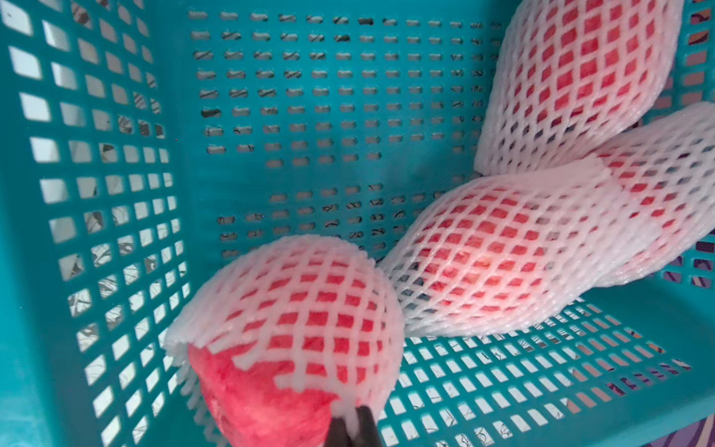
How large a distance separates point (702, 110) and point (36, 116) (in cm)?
28.7

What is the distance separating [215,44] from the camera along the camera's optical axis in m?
0.18

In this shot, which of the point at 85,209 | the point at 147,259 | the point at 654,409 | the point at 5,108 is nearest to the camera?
the point at 5,108

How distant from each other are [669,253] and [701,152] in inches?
1.99

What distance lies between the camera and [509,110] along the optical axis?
191 millimetres

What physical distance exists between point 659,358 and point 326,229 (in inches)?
8.33

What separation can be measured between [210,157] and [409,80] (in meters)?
0.13

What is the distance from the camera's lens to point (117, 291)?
115mm

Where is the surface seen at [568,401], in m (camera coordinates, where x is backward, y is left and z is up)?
(-0.175, -0.110, -0.087)

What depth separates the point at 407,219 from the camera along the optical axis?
22.5 centimetres

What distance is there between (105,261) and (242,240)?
0.08m

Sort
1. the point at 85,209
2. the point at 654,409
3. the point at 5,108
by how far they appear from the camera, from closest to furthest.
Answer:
the point at 5,108 → the point at 85,209 → the point at 654,409

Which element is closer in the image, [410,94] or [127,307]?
[127,307]

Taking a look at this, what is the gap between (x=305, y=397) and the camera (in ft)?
0.30

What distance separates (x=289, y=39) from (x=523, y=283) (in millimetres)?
171

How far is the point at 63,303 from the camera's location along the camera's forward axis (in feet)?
0.30

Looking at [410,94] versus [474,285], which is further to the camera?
[410,94]

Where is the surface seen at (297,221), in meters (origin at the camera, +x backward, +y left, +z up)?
(-0.201, 0.036, 0.001)

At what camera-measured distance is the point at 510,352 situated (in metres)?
0.21

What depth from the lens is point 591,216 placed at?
0.16 m

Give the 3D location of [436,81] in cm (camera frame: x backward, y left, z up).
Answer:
(-21.8, -5.0, 8.4)

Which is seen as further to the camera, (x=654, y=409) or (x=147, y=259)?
(x=654, y=409)

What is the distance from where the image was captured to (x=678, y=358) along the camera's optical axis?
20.2 centimetres
